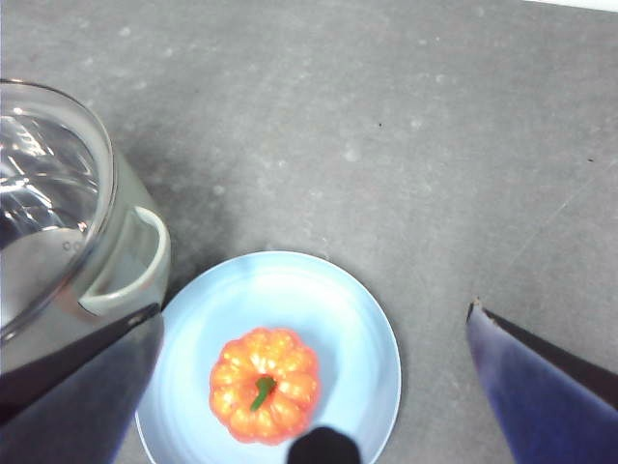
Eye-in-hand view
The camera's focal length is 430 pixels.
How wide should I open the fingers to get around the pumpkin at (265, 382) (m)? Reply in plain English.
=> Around 0.075 metres, I'd say.
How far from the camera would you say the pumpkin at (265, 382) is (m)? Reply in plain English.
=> Roughly 0.291 metres.
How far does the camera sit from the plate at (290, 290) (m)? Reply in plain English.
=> 0.386 metres, roughly.
